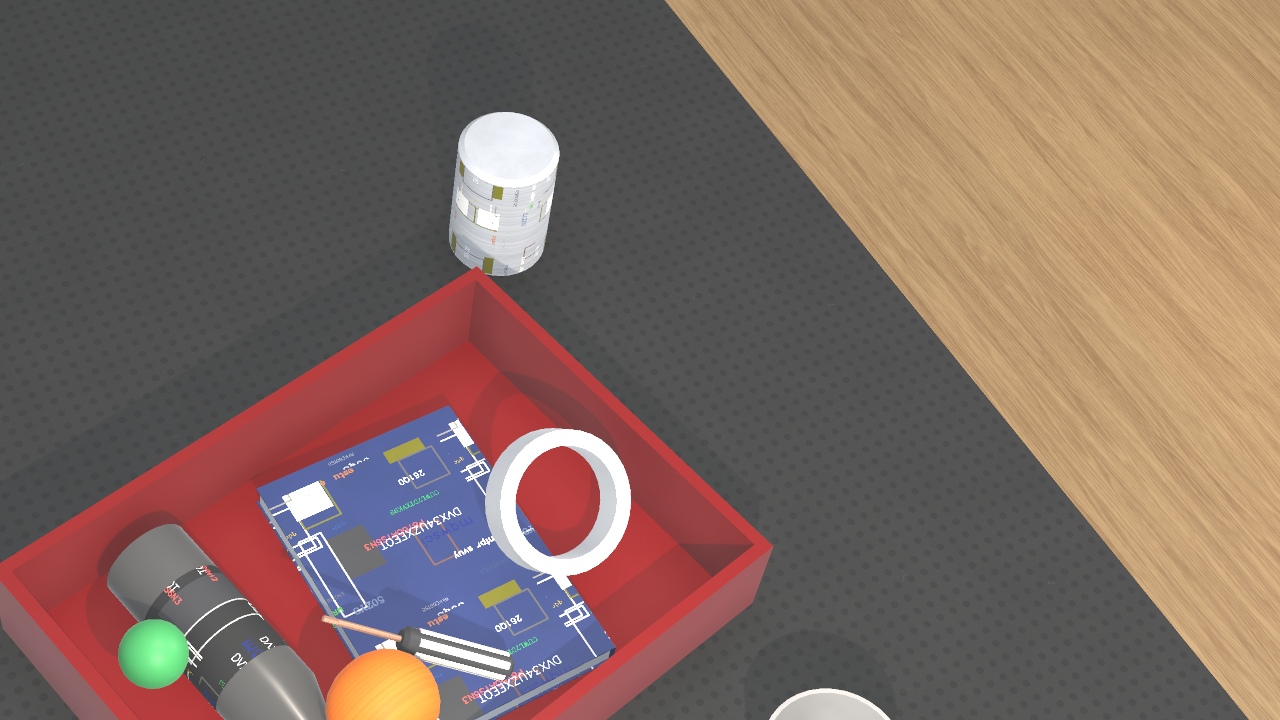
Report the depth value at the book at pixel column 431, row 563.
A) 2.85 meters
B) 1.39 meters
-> B)
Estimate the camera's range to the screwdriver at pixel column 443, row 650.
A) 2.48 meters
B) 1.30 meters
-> B)
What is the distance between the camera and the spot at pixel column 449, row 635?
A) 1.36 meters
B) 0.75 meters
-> A)
